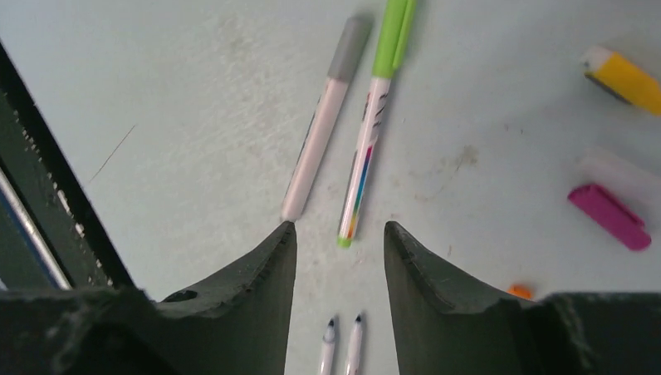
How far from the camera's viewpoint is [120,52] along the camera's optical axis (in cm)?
22.7

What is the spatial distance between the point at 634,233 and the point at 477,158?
81 mm

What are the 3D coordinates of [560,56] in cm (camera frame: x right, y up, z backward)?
(10.7, 6.1, -16.1)

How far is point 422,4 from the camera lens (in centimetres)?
17.1

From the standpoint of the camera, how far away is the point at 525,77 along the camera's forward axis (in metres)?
0.168

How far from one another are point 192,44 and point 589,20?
8.10 inches

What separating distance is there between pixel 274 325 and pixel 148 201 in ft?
0.650

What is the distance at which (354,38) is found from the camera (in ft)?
0.590

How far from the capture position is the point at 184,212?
25.3 centimetres

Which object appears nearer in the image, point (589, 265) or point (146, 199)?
point (589, 265)

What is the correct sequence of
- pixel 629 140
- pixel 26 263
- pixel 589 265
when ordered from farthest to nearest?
pixel 26 263 → pixel 589 265 → pixel 629 140

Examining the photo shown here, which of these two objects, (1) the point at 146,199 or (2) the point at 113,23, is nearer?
(2) the point at 113,23

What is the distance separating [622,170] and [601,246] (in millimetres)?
42

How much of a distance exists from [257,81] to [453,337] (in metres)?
0.185

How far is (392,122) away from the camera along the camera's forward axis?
193mm

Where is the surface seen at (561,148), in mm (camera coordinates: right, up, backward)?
(115, 19, -173)

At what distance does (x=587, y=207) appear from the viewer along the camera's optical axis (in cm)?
16.9

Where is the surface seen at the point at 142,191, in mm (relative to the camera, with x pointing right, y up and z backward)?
(-134, -3, -258)

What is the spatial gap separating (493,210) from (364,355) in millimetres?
135

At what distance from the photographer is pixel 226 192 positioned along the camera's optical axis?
9.34 inches

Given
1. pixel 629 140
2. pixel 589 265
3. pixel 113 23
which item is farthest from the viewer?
pixel 113 23

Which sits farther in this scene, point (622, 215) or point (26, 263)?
point (26, 263)

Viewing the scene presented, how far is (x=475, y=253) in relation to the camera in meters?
0.202
